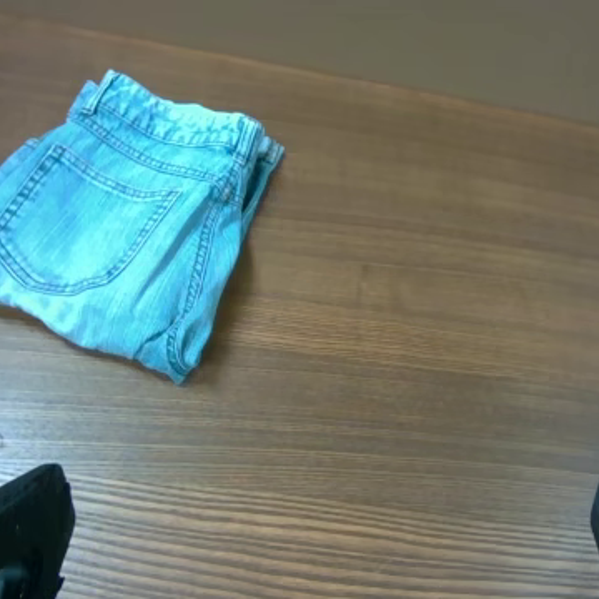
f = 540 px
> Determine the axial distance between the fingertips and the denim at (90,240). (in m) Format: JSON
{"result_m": 0.350}
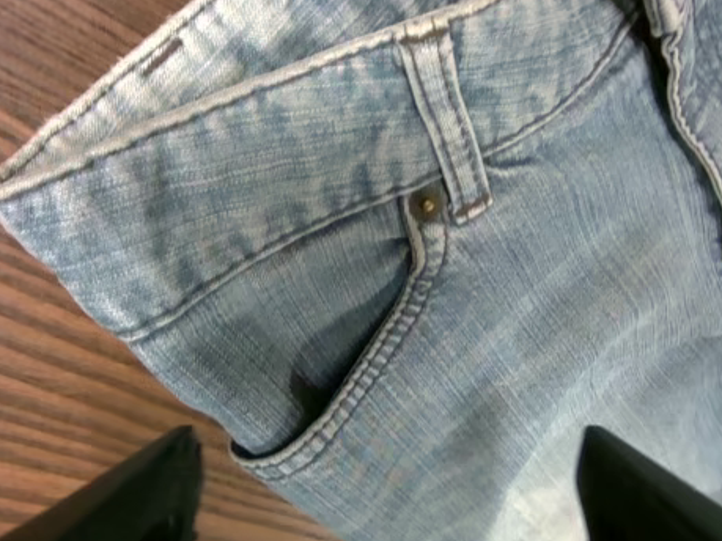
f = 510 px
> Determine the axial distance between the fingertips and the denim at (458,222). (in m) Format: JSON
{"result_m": 0.075}
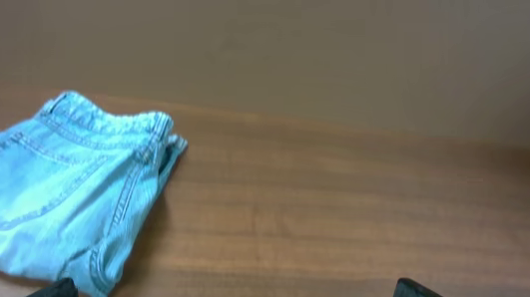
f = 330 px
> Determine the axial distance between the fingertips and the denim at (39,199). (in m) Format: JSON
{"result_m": 0.198}
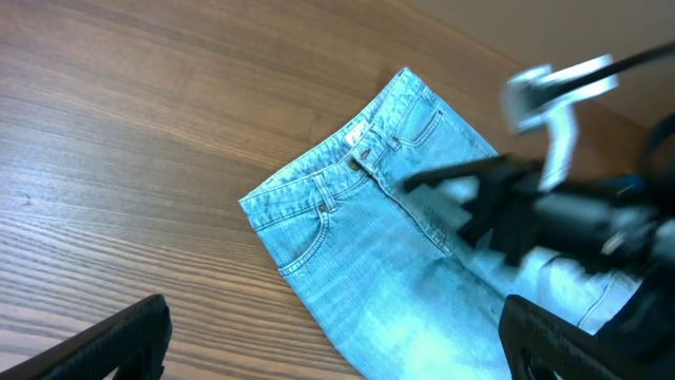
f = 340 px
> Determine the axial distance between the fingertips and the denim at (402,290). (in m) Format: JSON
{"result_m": 0.276}
